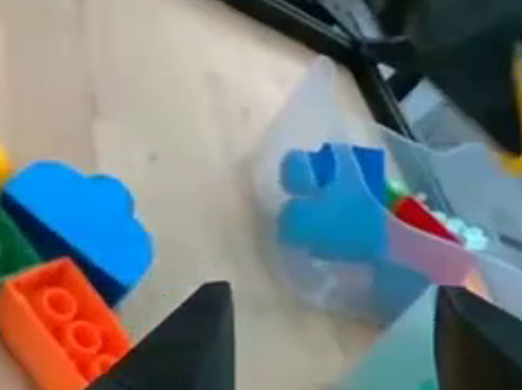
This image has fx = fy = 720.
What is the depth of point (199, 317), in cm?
9.1
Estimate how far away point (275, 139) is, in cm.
45.7
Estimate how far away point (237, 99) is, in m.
0.51
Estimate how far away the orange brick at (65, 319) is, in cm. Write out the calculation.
Physical size ≈ 3.7 cm
Endpoints: (17, 357), (98, 294)
Apparent size = √((98 − 17)² + (357 − 294)²) = 103 px
Distance from the camera = focal length × physical size ÷ apparent size = 720 × 3.7 ÷ 103 = 25.9 cm
